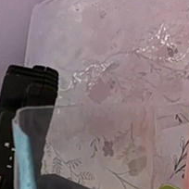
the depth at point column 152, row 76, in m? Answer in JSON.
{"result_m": 0.326}
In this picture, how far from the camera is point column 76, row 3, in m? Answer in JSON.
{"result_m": 0.471}
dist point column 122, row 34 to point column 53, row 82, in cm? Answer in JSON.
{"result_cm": 24.8}
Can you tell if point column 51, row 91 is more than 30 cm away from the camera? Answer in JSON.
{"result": false}
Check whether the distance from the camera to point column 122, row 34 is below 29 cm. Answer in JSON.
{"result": false}
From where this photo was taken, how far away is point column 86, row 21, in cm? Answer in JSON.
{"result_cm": 44.4}
